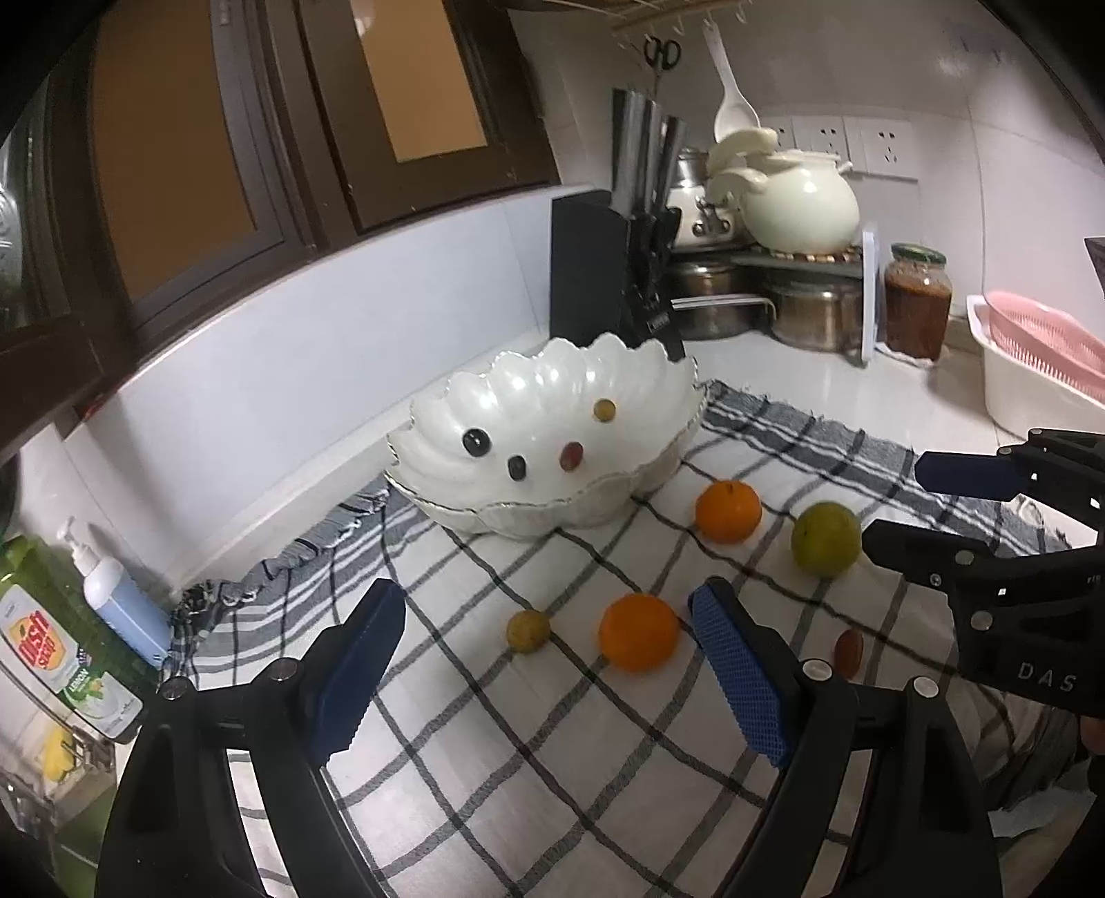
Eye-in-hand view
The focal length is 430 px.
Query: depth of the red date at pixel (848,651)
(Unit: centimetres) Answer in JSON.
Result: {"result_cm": 17.3}
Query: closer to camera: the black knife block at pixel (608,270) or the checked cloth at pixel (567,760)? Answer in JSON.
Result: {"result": "checked cloth"}
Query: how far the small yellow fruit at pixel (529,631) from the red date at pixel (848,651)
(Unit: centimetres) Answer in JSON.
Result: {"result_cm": 18.7}
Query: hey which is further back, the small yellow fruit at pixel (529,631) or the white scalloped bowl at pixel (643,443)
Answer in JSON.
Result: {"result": "white scalloped bowl"}
